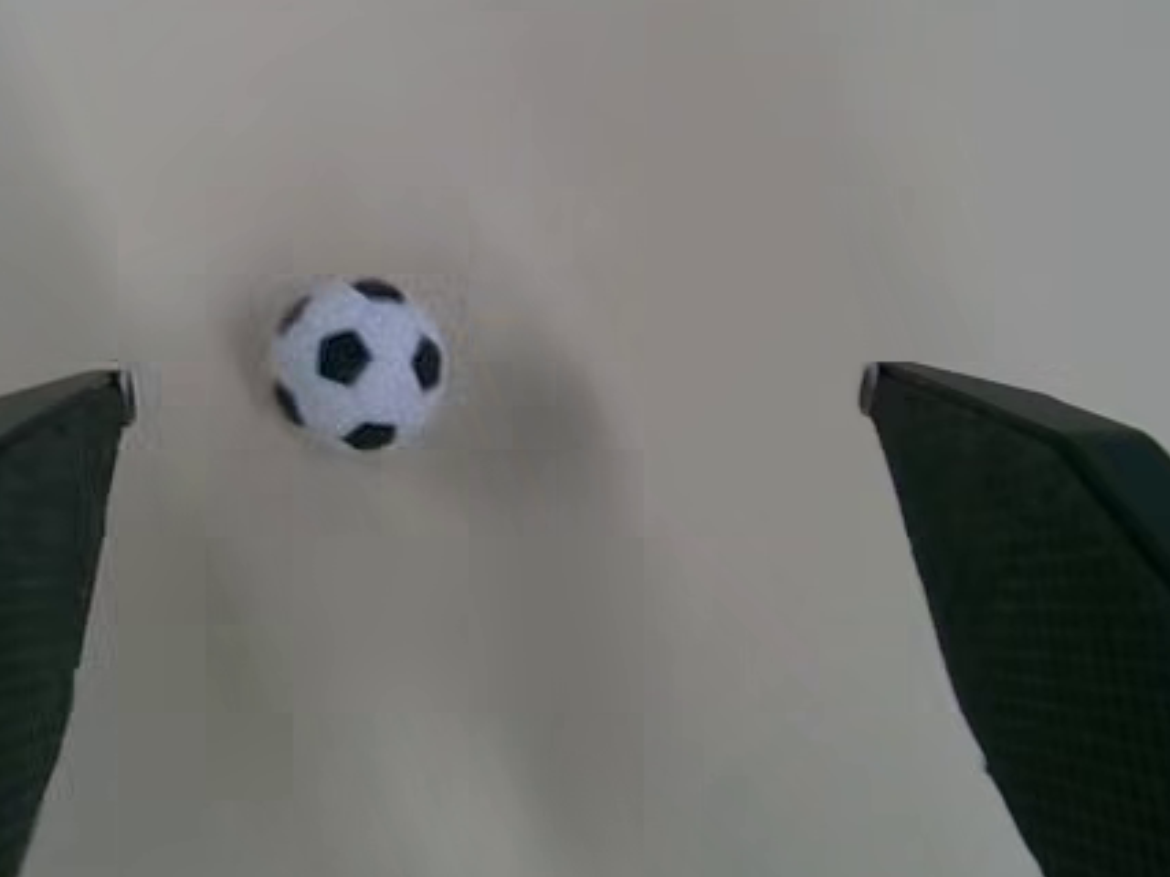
Q: In the real world, how wide is the soccer ball in inches?
A: approximately 0.9 in
Q: what depth is the soccer ball at
Report lengths in inches.
A: approximately 5.3 in
